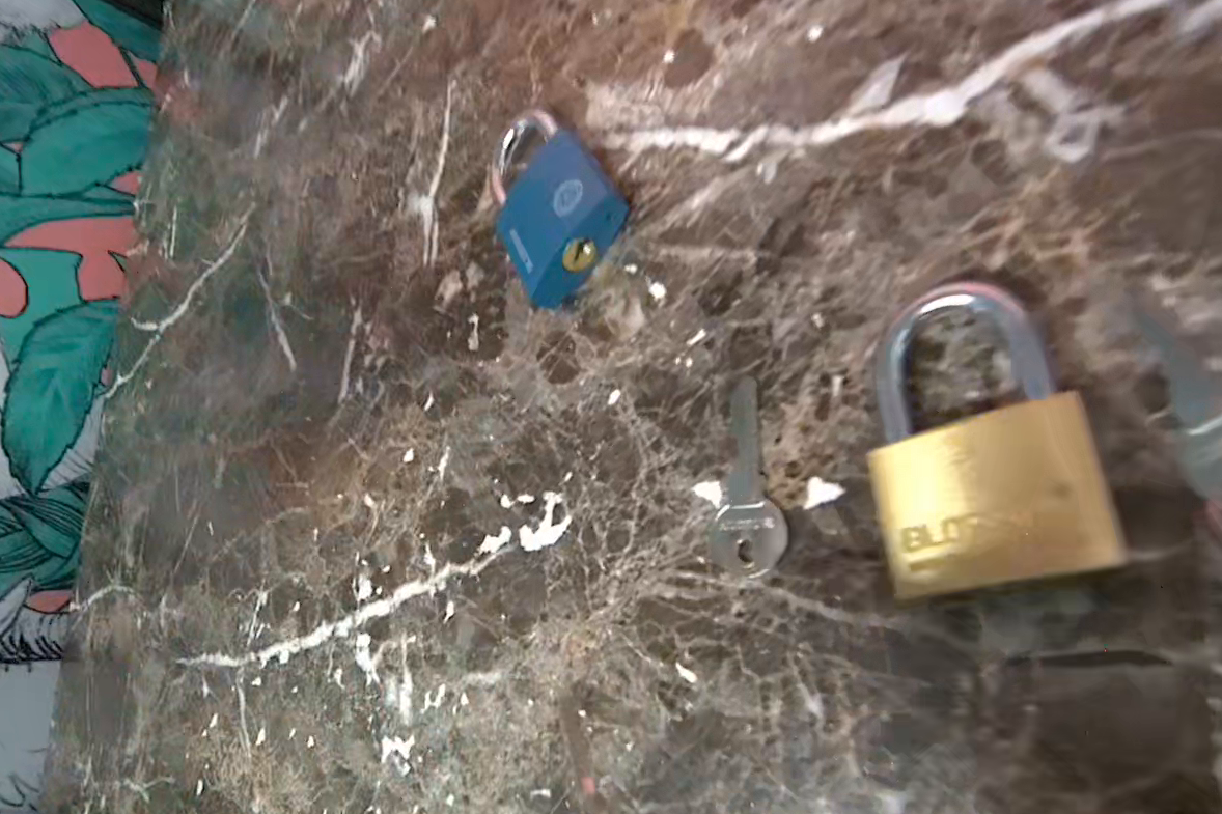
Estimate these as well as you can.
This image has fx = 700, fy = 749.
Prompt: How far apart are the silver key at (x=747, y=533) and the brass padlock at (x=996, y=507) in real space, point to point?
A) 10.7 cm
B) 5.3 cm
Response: B) 5.3 cm

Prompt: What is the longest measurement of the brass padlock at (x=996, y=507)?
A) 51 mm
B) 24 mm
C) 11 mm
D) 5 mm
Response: A) 51 mm

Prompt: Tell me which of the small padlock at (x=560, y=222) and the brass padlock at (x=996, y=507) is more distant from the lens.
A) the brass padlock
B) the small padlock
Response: B) the small padlock

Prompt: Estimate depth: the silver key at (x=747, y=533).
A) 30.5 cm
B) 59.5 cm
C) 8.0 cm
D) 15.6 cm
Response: D) 15.6 cm

